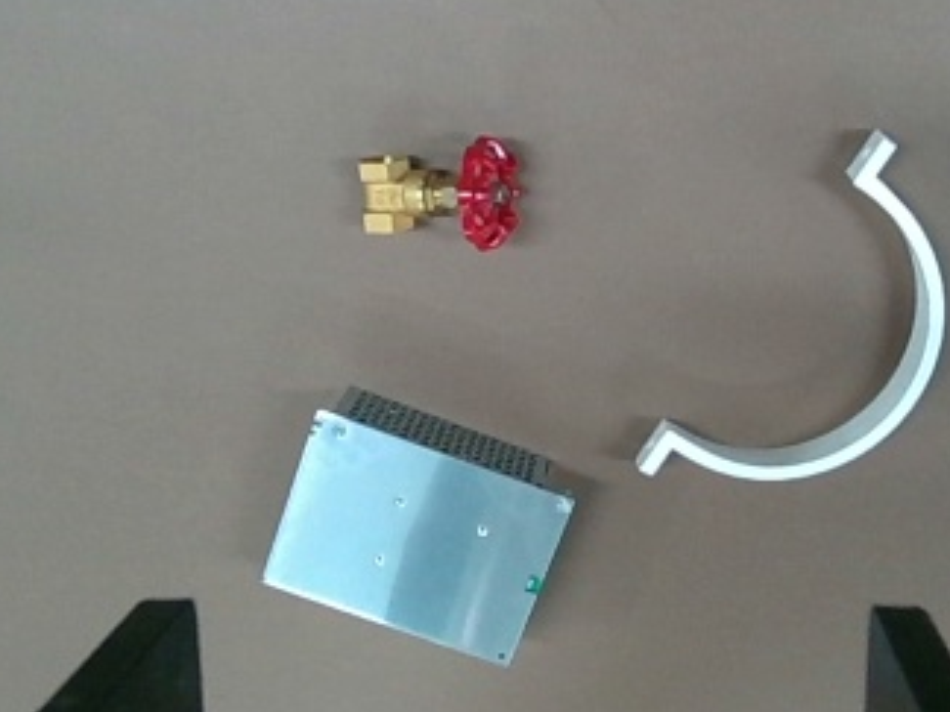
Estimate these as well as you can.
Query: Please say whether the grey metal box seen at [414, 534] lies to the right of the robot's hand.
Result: No.
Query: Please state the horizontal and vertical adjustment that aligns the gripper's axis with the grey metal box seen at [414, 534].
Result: Left: 8.2 cm, down: 11.4 cm.
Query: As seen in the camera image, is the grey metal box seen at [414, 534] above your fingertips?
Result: Yes.
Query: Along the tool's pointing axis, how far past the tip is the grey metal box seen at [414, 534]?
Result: 37.4 cm.
